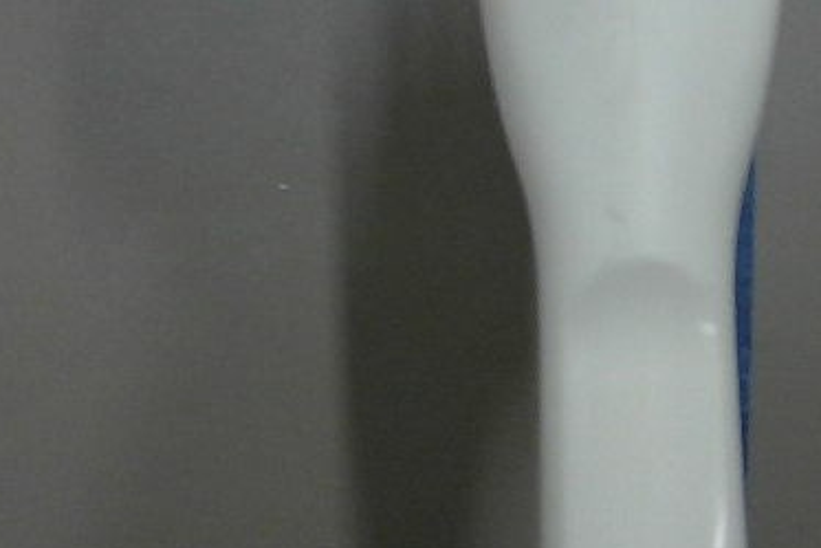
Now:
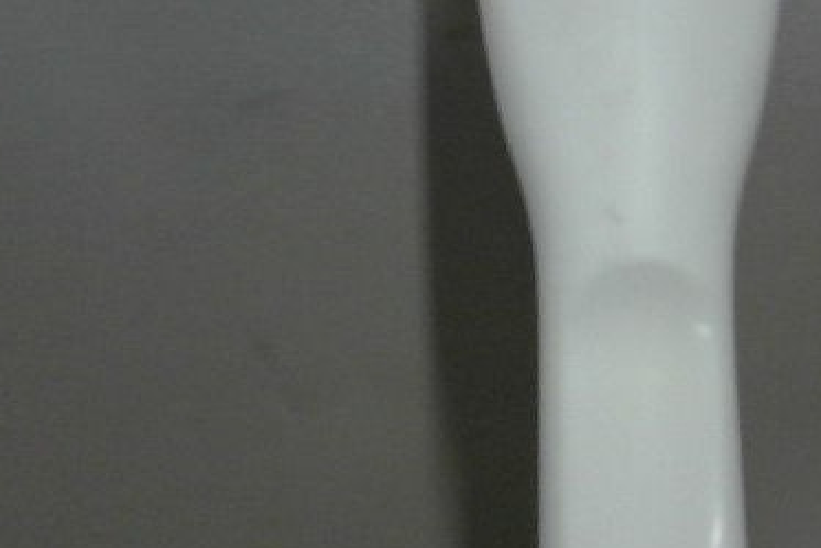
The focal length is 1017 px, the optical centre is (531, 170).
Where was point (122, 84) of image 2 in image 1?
out of view
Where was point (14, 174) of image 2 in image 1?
[788, 362]
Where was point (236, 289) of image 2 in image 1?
out of view
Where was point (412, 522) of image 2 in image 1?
out of view
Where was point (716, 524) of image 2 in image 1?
moved
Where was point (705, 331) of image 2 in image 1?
moved
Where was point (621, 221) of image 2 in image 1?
moved
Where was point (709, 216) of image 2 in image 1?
moved
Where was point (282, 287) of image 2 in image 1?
out of view
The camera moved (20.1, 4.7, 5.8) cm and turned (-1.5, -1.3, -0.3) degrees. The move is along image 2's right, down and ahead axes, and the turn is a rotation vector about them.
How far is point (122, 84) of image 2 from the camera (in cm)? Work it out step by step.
Match in image 1: out of view, so can't triangulate
Depth ≈ 23.6 cm
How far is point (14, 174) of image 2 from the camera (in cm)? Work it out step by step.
Match in image 1: (788, 362)
Lens distortion: small
With the camera's turn undone = (788, 362) rotated by (1.5, 1.3, 0.3) degrees = (811, 337)
Shift in x = 811 - 14 = 797 px
Pixels from centre = 811 - 531 = 280 px
Depth = (focal length * move right - pixels from centre * move ahead) / shift = (1017 * 20.1 - 280 * 5.8) / 797 = (20441.7 - 1624) / 797 = 18817.7 / 797 = 23.6 cm
